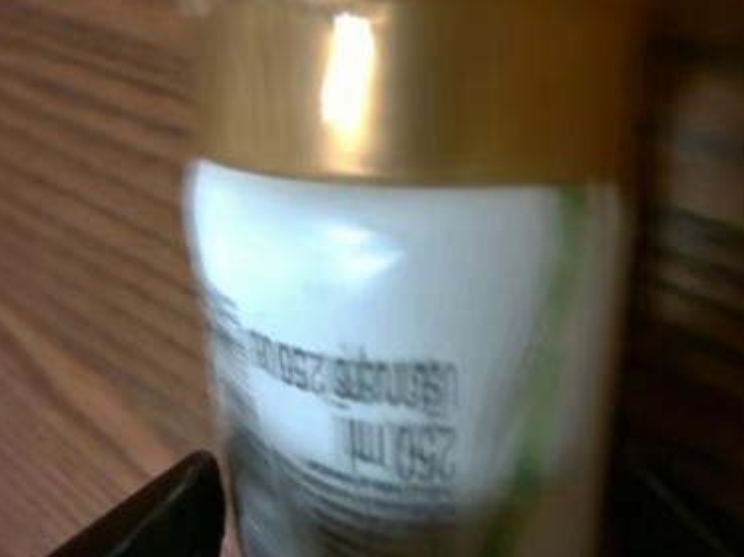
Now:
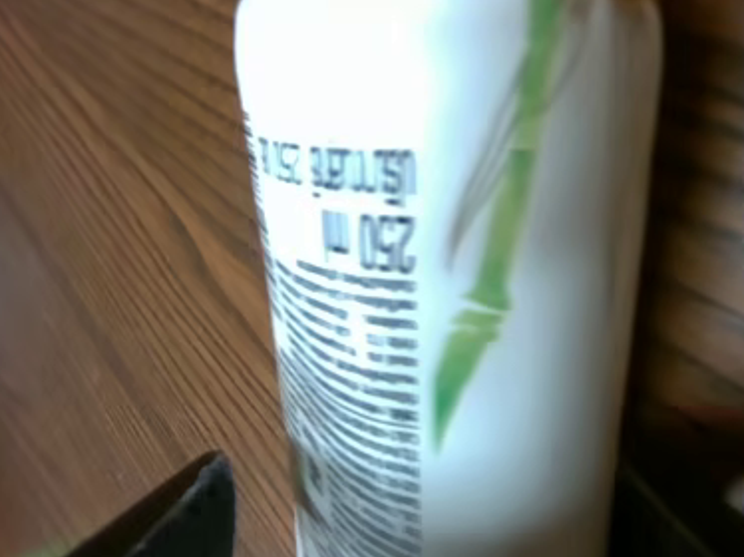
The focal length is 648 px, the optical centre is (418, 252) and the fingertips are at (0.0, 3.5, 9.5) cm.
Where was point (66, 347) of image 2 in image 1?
out of view
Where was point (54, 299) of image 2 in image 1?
out of view
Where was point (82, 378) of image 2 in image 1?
out of view
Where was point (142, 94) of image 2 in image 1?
out of view
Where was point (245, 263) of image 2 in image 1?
[99, 374]
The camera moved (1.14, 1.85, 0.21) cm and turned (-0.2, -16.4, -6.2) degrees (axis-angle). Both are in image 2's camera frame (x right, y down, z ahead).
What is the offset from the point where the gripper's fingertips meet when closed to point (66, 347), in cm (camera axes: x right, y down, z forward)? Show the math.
Same point in image 1: out of view, so can't triangulate
Estimated depth: about 24.5 cm
Right of the camera = (x - centre x) * depth / focal length = (66 - 418) * 24.5 / 648 = -13.3 cm
Down from the camera = (y - centre y) * depth / focal length = (347 - 252) * 24.5 / 648 = 3.6 cm
Offset = (right, down, depth) - fingertips = (-13.3, 3.6, 24.5) - (0.0, 3.5, 9.5) = (-13.3, 0.1, 15.0) cm
Is that point where the fingertips would close? no
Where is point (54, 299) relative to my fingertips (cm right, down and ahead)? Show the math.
Same point in image 1: out of view, so can't triangulate
Estimated depth: about 24.6 cm
Right of the camera = (x - centre x) * depth / focal length = (54 - 418) * 24.6 / 648 = -13.8 cm
Down from the camera = (y - centre y) * depth / focal length = (299 - 252) * 24.6 / 648 = 1.8 cm
Offset = (right, down, depth) - fingertips = (-13.8, 1.8, 24.6) - (0.0, 3.5, 9.5) = (-13.8, -1.7, 15.1) cm
Is that point where the fingertips would close? no
